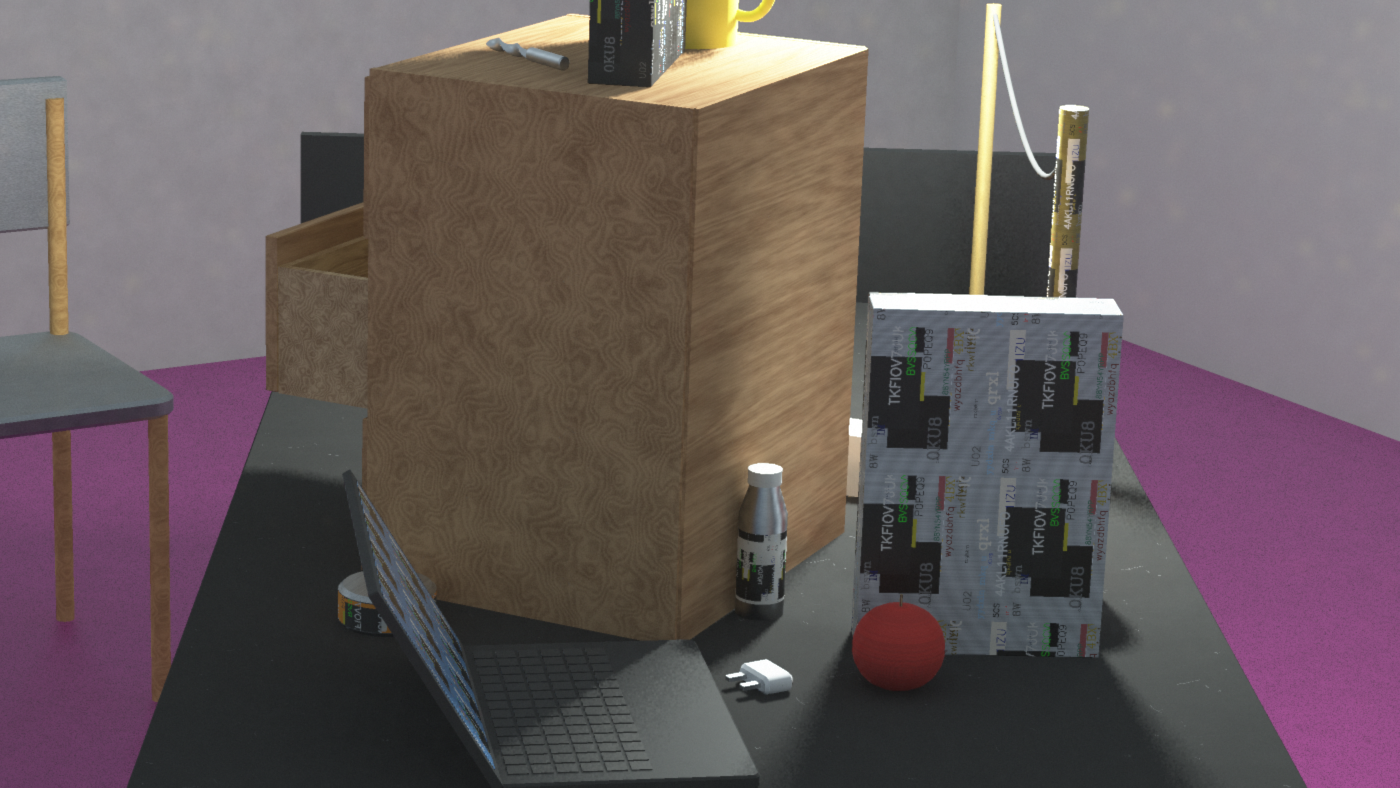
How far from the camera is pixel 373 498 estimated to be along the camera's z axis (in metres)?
2.79

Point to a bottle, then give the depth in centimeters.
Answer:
[761,546], 274.4 centimeters

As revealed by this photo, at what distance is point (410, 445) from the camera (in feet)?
9.06

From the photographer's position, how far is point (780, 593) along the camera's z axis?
9.075 ft

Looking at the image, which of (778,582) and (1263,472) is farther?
(1263,472)

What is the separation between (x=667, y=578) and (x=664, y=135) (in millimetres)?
383

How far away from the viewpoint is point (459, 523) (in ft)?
9.05

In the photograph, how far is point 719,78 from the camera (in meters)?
2.71

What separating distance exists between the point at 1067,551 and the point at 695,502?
32.0 centimetres

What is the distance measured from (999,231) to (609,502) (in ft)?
4.23

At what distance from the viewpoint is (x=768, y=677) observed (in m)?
2.59

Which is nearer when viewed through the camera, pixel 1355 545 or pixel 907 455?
pixel 907 455

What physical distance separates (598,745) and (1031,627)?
0.45 m

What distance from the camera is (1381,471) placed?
5.89m

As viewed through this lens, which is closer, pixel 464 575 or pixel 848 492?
pixel 464 575

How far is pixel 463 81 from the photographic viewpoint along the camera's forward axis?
2.65m

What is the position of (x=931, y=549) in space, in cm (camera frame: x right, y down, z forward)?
(19.7, 13.2, 267.1)

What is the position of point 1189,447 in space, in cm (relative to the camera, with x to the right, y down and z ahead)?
(93.5, 10.2, 599.4)
